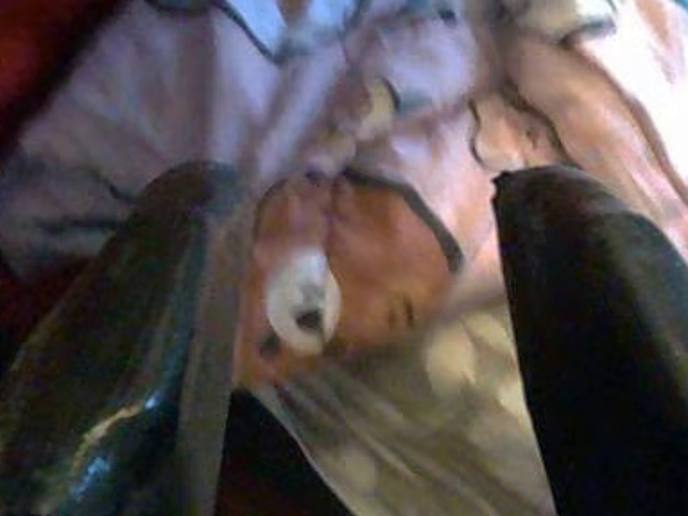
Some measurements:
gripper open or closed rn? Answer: It's open, with a wide gap between the two dark fingers.
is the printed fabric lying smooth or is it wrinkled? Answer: It's wrinkled, with creases running through it.
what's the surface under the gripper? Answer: soft fabric with a cartoon-like print
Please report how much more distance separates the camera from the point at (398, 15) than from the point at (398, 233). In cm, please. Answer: approximately 7.0 cm
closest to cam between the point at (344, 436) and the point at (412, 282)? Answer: the point at (412, 282)
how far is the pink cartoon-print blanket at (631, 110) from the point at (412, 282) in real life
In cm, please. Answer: approximately 18.1 cm
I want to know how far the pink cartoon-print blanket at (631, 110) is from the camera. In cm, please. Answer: approximately 44.1 cm
